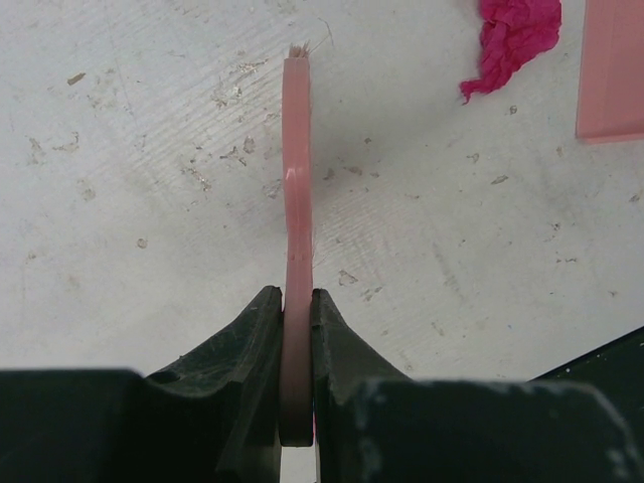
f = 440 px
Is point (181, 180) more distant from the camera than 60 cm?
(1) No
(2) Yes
(1)
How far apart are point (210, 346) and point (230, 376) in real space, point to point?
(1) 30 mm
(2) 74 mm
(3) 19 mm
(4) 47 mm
(3)
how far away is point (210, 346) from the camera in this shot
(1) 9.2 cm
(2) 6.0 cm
(1)
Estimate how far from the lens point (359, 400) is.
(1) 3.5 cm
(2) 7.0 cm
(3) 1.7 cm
(1)
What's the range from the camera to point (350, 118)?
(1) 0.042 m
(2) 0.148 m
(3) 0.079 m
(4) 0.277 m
(4)
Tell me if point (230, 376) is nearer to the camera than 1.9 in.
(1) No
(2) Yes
(1)
